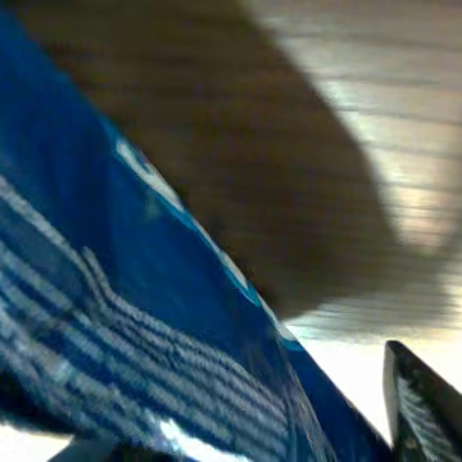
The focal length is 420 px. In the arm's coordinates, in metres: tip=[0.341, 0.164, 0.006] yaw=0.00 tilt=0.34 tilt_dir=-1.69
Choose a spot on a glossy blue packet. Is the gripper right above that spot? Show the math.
Glossy blue packet: at (68, 318)
Going straight down, the gripper lands at: (274, 323)
Offset right in the picture ≈ -0.026 m
Offset up in the picture ≈ 0.044 m
Picture right, in the arm's axes = (cos(yaw), sin(yaw)) = (cos(0.00), sin(0.00)) = (1.000, 0.000)
Picture up, in the arm's axes = (-sin(yaw), cos(yaw)) = (0.000, 1.000)
Move = offset right × picture right + offset up × picture up = -0.026 × (1.000, 0.000) + 0.044 × (0.000, 1.000) = (-0.026, 0.044) m
Target = tip + move = (0.341, 0.164) + (-0.026, 0.044) = (0.315, 0.208) m
Distance to move = √((-0.026)² + 0.044²) = 0.051 m
Lined up (within 0.02 m)? 0.051 ≥ 0.02, so no
